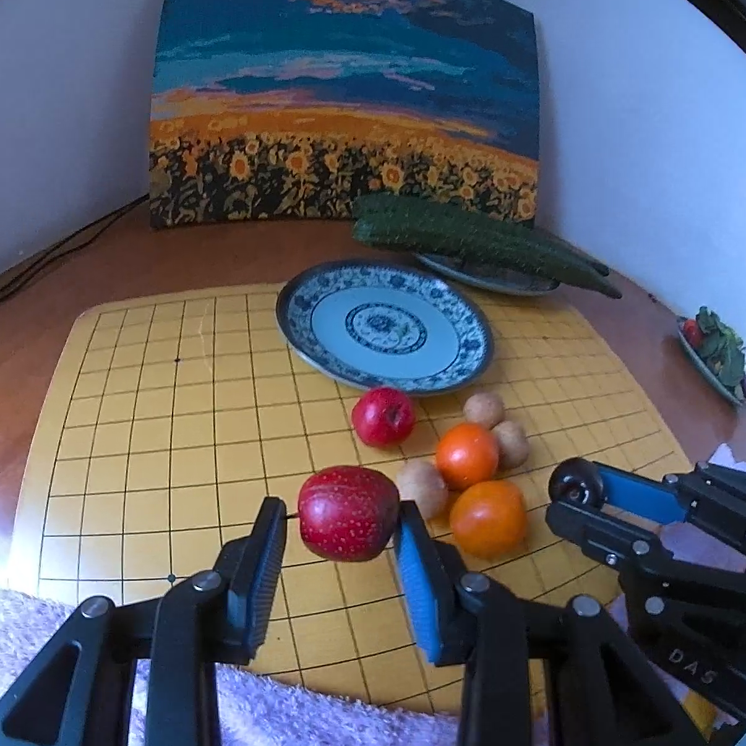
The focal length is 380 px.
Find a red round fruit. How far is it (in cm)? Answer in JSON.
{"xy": [346, 507], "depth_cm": 10.0}
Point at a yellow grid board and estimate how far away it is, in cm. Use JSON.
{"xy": [182, 409], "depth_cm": 19.6}
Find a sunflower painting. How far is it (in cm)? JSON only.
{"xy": [295, 102], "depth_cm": 31.0}
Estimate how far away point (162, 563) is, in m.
0.142
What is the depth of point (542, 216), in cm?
49.9
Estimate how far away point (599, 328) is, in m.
0.317
